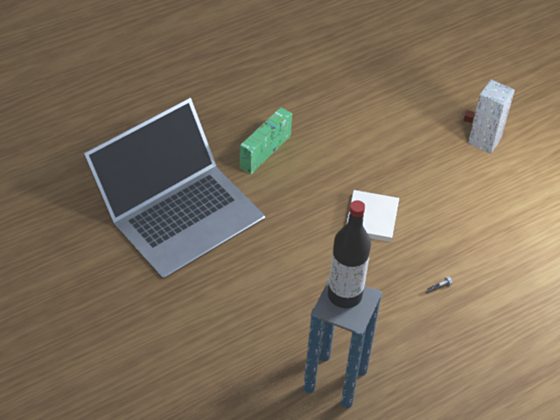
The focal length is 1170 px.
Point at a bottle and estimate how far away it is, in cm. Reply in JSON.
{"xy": [350, 260], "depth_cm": 237.5}
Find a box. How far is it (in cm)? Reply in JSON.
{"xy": [378, 214], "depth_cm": 305.9}
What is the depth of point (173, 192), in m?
3.092
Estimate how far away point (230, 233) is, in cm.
301.3
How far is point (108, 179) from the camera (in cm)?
299.0
